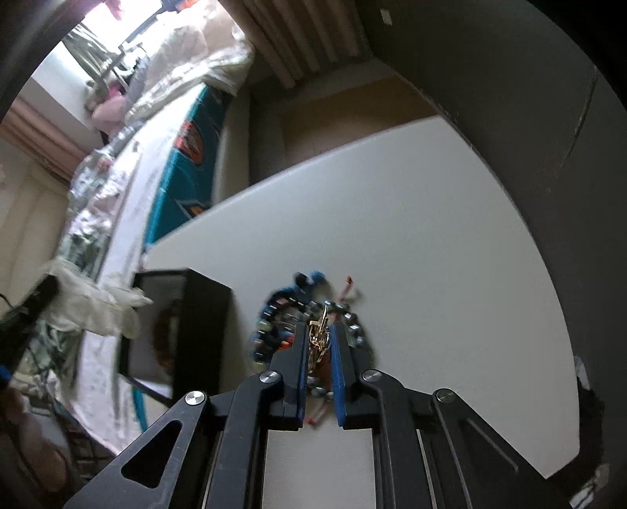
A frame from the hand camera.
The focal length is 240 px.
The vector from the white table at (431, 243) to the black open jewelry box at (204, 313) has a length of 0.190 metres.
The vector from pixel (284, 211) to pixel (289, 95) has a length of 1.317 metres.
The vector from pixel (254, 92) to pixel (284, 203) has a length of 1.437 metres.
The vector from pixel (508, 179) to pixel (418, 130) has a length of 0.578 metres.
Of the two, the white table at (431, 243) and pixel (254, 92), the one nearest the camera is the white table at (431, 243).
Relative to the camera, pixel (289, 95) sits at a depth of 1.131 metres.
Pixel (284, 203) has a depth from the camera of 0.234 metres.
